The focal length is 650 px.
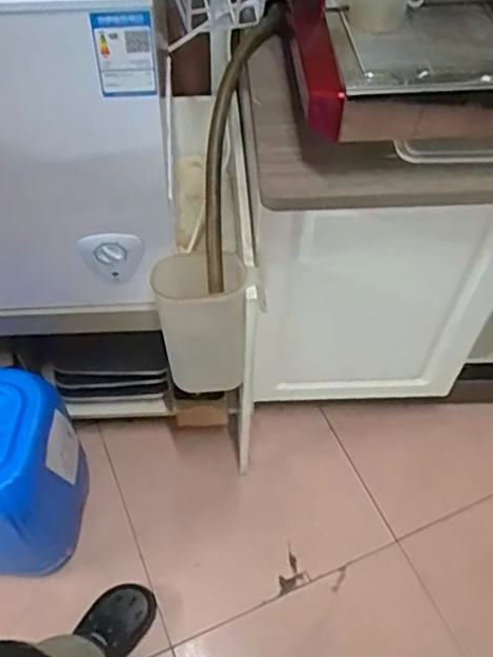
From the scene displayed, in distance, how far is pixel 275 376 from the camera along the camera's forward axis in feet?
4.449

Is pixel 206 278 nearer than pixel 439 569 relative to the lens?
Yes

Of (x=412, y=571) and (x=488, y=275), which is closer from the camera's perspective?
(x=488, y=275)

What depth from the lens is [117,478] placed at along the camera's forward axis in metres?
1.454

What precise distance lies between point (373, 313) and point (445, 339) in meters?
0.164

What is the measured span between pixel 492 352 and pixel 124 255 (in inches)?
34.62

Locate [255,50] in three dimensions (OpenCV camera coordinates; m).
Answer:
(0.015, -0.438, 0.980)

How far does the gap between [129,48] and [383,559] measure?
110.2cm

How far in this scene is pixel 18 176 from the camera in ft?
2.771

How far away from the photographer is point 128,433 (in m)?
1.474

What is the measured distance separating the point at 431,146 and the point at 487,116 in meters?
0.079

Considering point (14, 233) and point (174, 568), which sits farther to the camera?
point (174, 568)

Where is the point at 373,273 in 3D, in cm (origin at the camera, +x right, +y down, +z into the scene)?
(21.3, -9.4, 109.7)

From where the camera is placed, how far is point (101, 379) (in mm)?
1327

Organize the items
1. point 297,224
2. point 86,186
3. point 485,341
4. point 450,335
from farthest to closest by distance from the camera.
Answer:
point 485,341 → point 450,335 → point 297,224 → point 86,186

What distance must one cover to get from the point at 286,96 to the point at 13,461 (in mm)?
713

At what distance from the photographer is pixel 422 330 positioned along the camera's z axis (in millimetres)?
1250

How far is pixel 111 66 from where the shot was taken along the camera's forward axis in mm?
701

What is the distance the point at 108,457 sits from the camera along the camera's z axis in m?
1.465

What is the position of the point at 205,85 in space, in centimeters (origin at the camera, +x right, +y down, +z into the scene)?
(-7.7, -46.5, 118.9)

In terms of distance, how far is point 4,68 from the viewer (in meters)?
0.699

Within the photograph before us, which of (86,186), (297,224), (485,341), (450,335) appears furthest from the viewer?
(485,341)

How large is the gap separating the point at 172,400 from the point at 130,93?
2.193 ft
